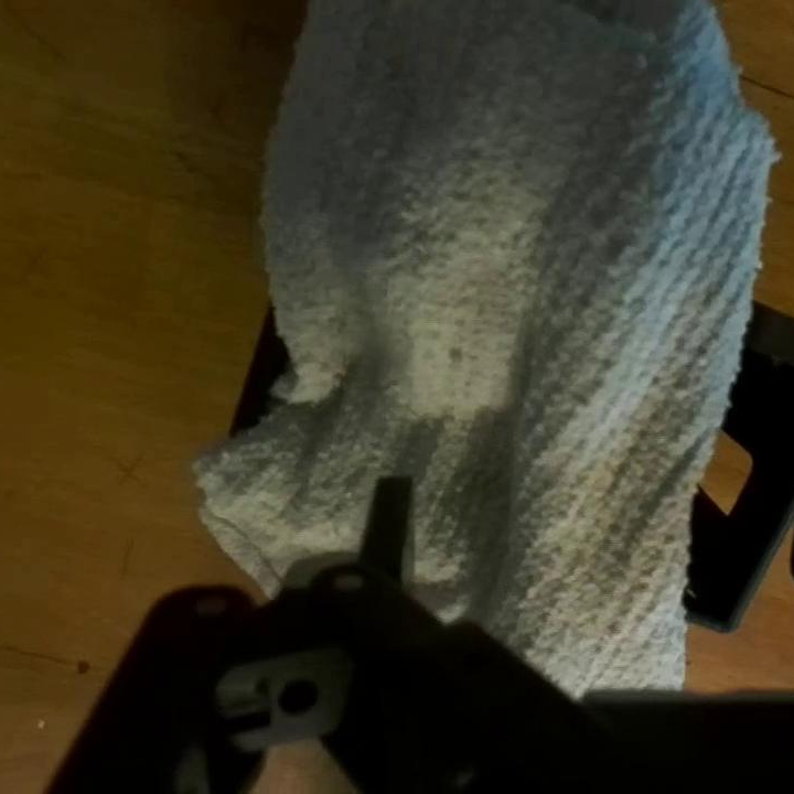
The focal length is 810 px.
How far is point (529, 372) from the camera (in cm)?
16.0
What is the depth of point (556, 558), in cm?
16.3
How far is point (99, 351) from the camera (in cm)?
30.8
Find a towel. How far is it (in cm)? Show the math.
Position in the image: (521, 145)
Opposite edges: (270, 280), (736, 364)
Span in pixels = √((736 − 270)² + (364 − 280)²) = 474 px
True span ≈ 9.6 cm
Distance from the camera = focal length × true span ÷ span in pixels = 810 × 9.6 ÷ 474 = 16.4 cm
